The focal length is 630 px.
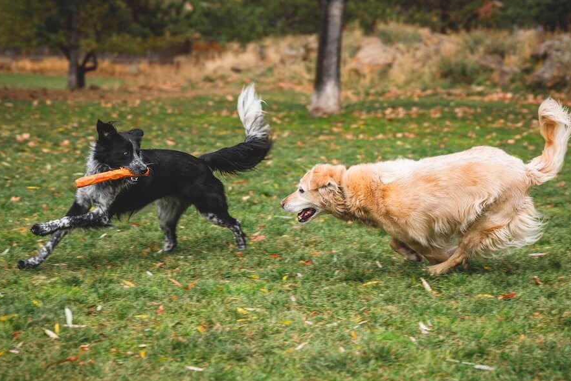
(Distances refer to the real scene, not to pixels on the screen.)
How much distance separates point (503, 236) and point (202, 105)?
1545 cm

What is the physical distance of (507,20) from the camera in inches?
1418

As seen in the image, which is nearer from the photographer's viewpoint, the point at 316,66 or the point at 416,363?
the point at 416,363

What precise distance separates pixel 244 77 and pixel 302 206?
82.8 feet

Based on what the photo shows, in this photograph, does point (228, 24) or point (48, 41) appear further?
point (228, 24)

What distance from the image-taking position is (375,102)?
20630 mm

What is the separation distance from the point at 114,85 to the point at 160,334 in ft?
89.4

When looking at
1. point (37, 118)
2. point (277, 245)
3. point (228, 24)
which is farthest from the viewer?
point (228, 24)

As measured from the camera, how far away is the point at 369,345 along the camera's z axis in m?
4.17

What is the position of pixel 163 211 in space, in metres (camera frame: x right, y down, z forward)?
(-1.28, 0.22, 6.59)

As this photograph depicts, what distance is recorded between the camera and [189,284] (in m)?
5.36

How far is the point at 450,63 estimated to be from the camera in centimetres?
2515

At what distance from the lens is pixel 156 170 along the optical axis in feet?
19.9

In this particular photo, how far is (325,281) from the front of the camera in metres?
5.50

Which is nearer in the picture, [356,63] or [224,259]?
[224,259]

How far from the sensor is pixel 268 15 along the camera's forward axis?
37.2 metres

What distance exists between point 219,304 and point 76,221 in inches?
71.0

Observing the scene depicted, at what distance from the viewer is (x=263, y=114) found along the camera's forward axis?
6.93 m

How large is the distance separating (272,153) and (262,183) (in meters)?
2.30

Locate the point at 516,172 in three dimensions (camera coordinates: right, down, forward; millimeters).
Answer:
(1955, -156, 5340)

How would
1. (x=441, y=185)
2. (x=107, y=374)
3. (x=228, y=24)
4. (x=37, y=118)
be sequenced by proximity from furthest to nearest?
(x=228, y=24), (x=37, y=118), (x=441, y=185), (x=107, y=374)

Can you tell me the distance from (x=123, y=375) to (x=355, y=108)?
1584cm

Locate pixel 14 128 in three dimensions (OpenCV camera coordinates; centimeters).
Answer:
(-604, -138, 1404)
